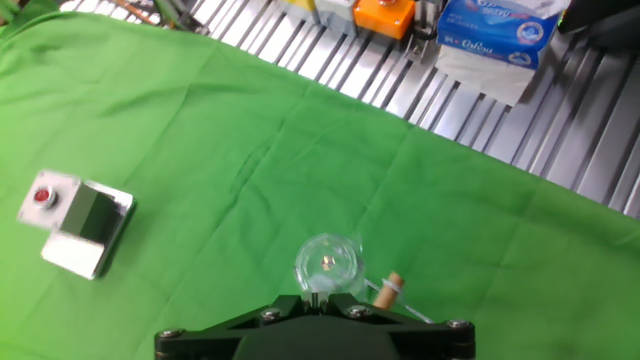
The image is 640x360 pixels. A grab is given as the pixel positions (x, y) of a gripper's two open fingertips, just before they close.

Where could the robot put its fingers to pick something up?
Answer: [[374, 282], [409, 301]]

